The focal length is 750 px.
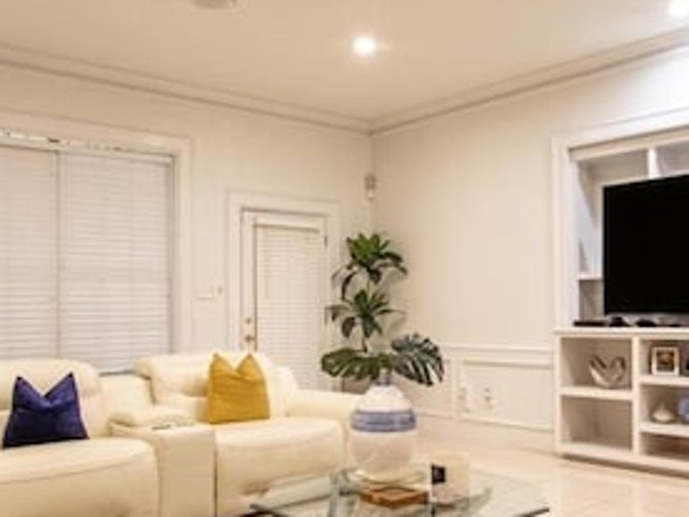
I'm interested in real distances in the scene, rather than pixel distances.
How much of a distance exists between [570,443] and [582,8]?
2877 millimetres

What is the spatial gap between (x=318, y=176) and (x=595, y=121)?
249 centimetres

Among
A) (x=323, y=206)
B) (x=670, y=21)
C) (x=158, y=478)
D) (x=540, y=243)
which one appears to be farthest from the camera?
(x=323, y=206)

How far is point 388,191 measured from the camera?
6.87 metres

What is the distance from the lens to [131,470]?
11.8ft

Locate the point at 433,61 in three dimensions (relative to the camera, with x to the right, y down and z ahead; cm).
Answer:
(64, -136, 527)

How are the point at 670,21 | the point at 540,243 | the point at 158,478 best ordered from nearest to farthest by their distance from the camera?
the point at 158,478 → the point at 670,21 → the point at 540,243

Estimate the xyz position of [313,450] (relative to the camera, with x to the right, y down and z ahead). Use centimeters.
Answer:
(-16, 107, 417)

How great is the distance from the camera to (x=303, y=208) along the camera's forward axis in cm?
655

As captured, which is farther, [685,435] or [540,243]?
[540,243]

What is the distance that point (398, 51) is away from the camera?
5085 millimetres

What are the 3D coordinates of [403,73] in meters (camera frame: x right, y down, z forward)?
(0.45, -1.34, 5.56)

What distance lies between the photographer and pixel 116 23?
15.3 feet

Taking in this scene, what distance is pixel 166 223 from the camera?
5925 millimetres

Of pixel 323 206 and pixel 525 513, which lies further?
pixel 323 206

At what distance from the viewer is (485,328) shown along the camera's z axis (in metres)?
5.93

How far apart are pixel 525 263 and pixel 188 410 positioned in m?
2.69

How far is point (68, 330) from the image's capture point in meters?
5.44

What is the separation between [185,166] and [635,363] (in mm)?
3573

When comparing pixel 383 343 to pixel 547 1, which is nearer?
pixel 547 1

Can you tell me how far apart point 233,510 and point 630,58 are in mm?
3787

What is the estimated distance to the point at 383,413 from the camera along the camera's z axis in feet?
9.54

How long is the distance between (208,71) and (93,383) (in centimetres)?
243
